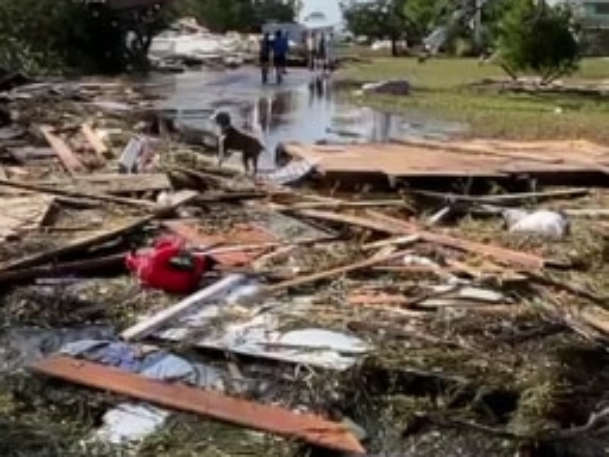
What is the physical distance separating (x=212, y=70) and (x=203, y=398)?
1495 inches

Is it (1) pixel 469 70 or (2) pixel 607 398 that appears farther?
(1) pixel 469 70

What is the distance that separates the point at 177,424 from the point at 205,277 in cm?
221

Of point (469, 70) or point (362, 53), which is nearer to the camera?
point (469, 70)

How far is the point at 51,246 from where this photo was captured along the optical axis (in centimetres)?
705

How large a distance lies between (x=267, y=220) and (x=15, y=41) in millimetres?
27414

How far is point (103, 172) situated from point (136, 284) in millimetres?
4018

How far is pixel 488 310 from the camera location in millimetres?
5525

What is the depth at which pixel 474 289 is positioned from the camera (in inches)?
233

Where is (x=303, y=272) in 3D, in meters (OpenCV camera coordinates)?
(-0.01, 0.29, 6.35)

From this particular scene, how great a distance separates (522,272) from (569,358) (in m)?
1.42

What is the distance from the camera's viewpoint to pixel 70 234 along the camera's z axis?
7556mm

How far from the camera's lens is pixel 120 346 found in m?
5.09

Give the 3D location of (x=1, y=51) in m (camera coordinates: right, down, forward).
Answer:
(-10.07, -5.91, 31.07)

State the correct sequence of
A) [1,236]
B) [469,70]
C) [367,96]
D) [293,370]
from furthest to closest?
1. [469,70]
2. [367,96]
3. [1,236]
4. [293,370]

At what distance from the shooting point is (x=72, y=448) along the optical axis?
4006 millimetres

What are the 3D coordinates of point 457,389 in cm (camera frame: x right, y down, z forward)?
(72, 75, 445)

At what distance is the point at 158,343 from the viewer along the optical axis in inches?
203

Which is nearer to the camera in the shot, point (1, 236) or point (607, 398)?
point (607, 398)

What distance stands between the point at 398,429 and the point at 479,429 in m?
0.37

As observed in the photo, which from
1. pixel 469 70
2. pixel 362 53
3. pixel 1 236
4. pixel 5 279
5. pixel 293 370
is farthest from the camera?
pixel 362 53

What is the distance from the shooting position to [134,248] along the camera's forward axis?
23.8 ft

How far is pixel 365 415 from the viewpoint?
439 cm
